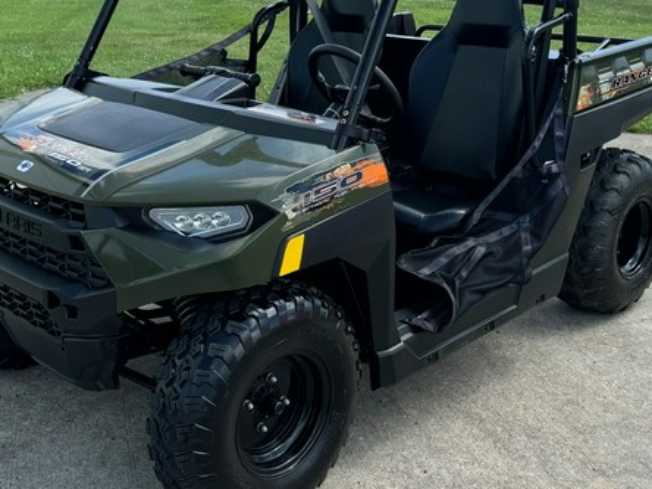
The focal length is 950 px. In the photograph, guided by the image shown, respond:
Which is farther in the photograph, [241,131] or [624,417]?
[624,417]

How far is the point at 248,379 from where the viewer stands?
263 centimetres

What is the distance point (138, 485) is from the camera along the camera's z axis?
9.89 ft

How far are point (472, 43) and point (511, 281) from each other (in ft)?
3.27

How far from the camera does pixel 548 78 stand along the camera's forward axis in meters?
3.89

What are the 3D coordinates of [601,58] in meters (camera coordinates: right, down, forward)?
(1.10, -0.74, 3.74)

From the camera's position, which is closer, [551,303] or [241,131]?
[241,131]

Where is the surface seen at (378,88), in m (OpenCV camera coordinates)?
(0.22, -0.64, 3.90)

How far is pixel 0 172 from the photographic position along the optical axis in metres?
2.84

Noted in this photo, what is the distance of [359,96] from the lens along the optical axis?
274 cm

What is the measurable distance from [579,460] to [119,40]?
37.3 feet

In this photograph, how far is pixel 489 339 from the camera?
4.06 metres

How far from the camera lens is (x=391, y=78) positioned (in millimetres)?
4451

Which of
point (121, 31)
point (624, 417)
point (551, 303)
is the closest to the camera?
point (624, 417)

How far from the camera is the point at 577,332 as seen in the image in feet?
13.6

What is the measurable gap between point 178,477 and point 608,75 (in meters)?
2.35

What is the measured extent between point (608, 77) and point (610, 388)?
4.05 feet

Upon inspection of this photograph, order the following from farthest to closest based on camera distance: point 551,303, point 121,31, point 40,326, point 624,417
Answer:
point 121,31 > point 551,303 > point 624,417 > point 40,326

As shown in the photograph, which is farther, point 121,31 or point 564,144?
point 121,31

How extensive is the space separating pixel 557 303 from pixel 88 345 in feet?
8.19

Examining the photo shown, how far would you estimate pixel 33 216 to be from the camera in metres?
2.70

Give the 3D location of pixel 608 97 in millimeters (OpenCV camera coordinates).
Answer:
(1147, -596, 3823)

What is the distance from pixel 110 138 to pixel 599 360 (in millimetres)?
2178
